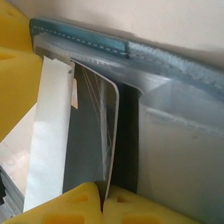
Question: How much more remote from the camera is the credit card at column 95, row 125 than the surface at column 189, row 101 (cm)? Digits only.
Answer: 2.6

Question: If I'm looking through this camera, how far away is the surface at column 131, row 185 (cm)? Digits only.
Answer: 8.8

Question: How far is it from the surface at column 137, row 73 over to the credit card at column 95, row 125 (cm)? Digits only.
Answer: 2.6

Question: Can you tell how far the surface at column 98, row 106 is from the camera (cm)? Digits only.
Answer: 8.6

